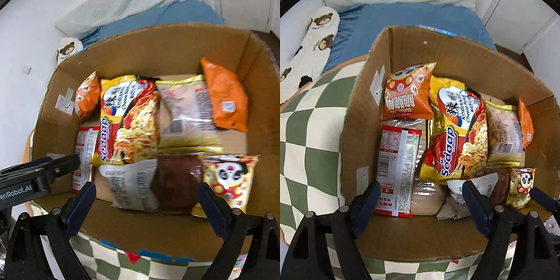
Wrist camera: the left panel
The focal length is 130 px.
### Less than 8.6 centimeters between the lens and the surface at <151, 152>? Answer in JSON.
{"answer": false}

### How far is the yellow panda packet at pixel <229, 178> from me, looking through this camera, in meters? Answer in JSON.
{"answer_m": 0.124}

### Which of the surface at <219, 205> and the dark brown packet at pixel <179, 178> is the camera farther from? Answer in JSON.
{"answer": "dark brown packet at pixel <179, 178>"}

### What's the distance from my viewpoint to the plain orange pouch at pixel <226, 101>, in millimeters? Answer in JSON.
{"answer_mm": 135}

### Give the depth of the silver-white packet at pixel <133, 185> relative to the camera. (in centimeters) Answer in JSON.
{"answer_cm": 16.6}

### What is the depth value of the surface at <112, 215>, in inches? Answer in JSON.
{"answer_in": 6.1}

